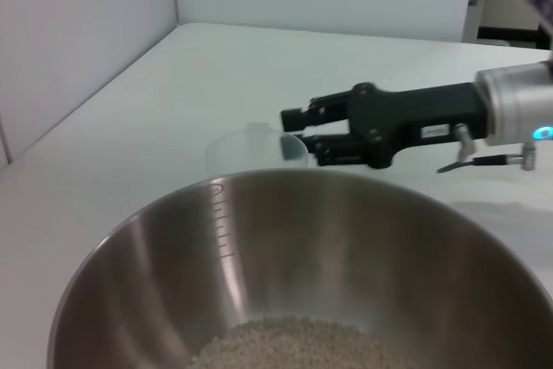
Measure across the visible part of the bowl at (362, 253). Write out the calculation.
True size ≈ 21.8 cm
Opposite edges: (79, 269), (527, 269)
Apparent size = 527 − 79 = 448 px
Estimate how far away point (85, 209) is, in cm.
47.9
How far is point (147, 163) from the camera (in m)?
0.54
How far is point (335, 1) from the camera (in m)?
0.78
